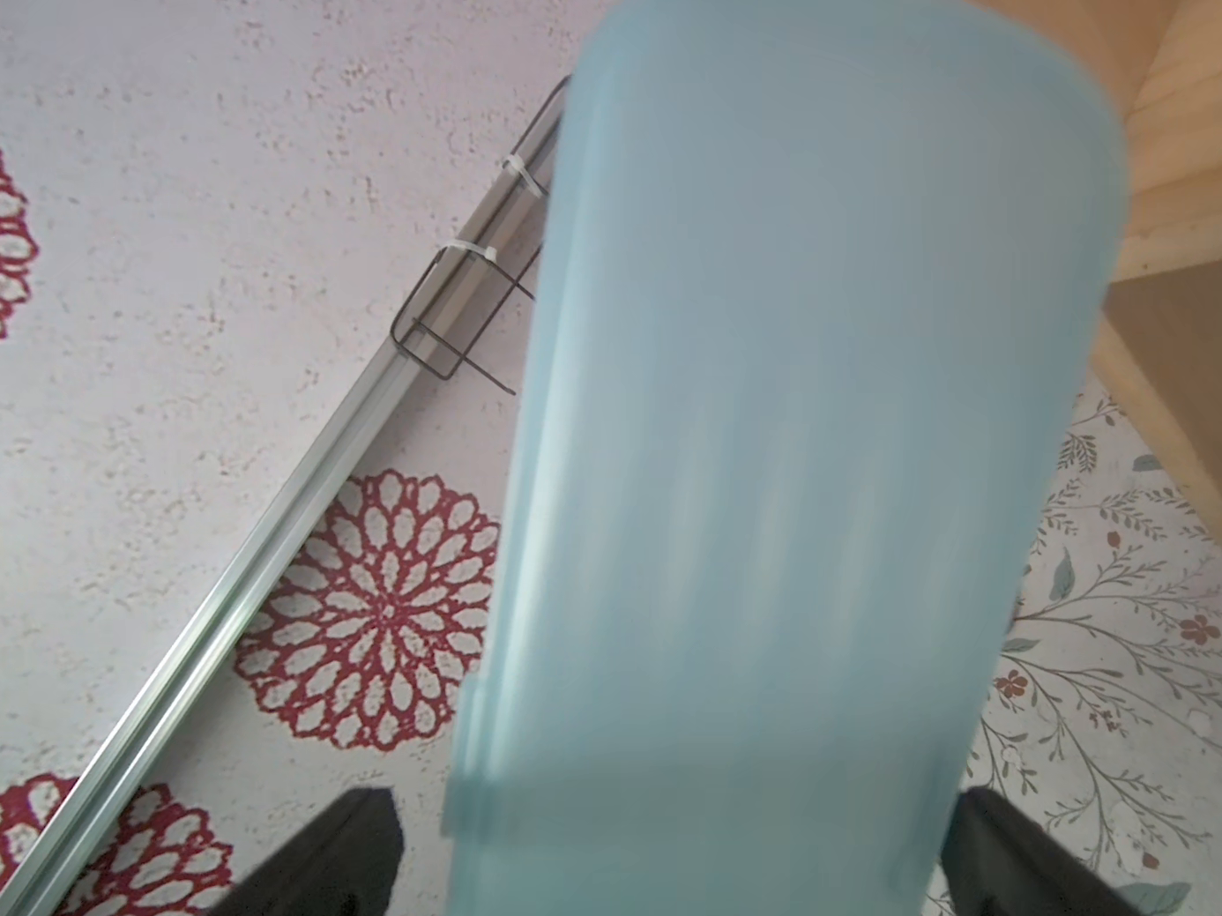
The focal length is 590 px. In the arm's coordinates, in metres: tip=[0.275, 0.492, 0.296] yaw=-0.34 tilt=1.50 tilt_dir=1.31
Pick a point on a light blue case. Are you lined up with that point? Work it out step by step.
Light blue case: pixel (838, 214)
Going straight down, the gripper lands at: (673, 825)
Offset right in the picture ≈ 0.073 m
Offset up in the picture ≈ 0.029 m
Picture right, in the arm's axes = (cos(yaw), sin(yaw)) = (cos(-0.34), sin(-0.34)) = (0.943, -0.333)
Picture up, in the arm's axes = (-sin(yaw), cos(yaw)) = (0.333, 0.943)
Move = offset right × picture right + offset up × picture up = 0.073 × (0.943, -0.333) + 0.029 × (0.333, 0.943) = (0.078, 0.003) m
Target = tip + move = (0.275, 0.492) + (0.078, 0.003) = (0.353, 0.495) m
Length of the move = √(0.078² + 0.003²) = 0.078 m
Lined up (within 0.02 m)? 0.078 ≥ 0.02, so no
